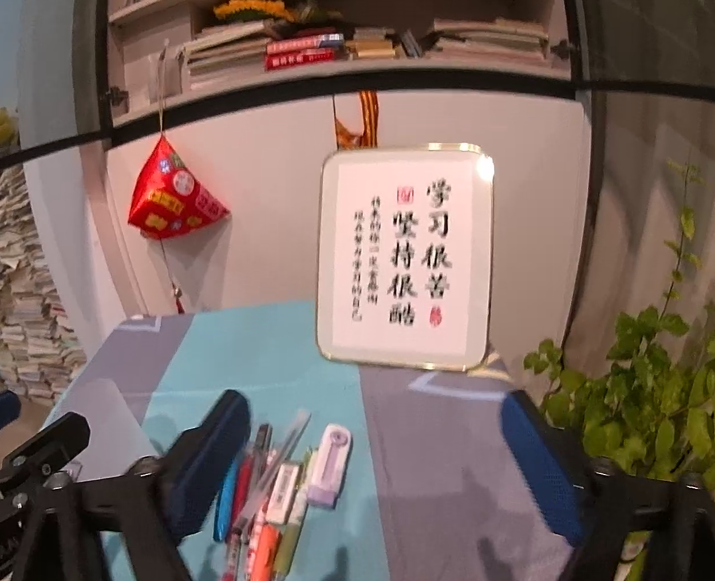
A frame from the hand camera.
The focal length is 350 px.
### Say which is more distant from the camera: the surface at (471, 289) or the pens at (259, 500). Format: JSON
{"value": "surface at (471, 289)"}

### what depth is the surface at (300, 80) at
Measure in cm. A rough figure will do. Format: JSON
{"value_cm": 57}

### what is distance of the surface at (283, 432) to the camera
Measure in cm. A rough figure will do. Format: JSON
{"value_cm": 31}

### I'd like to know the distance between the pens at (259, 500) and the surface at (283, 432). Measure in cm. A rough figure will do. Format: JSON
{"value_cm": 9}

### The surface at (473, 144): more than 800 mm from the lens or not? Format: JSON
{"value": false}

